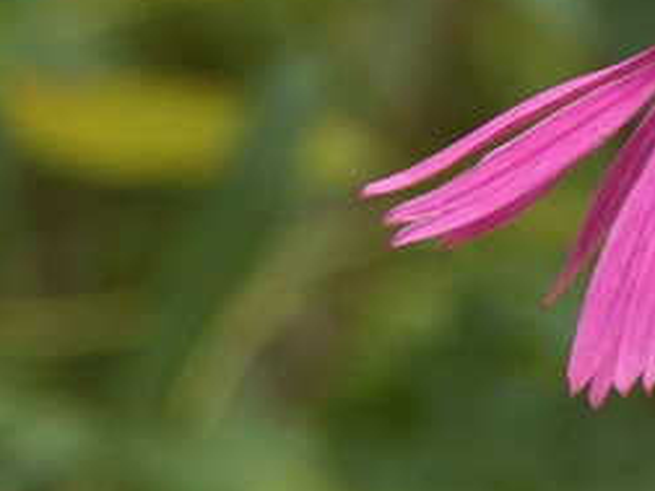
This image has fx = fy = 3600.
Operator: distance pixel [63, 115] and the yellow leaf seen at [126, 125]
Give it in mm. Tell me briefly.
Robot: The distance of pixel [63, 115] from the yellow leaf seen at [126, 125] is about 14 mm.
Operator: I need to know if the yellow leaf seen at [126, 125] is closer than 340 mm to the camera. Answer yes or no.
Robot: No.
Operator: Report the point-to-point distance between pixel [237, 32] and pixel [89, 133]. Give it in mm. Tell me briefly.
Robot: As the crow flies, pixel [237, 32] to pixel [89, 133] is 175 mm.
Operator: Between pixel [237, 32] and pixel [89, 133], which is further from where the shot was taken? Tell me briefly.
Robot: Comparing pixel [89, 133] with pixel [237, 32], the object at greater depth is pixel [237, 32].
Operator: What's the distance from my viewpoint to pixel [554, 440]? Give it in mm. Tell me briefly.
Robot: Pixel [554, 440] is at a depth of 612 mm.
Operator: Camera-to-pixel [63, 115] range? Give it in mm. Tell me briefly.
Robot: Along the camera's viewing axis, pixel [63, 115] is 767 mm out.
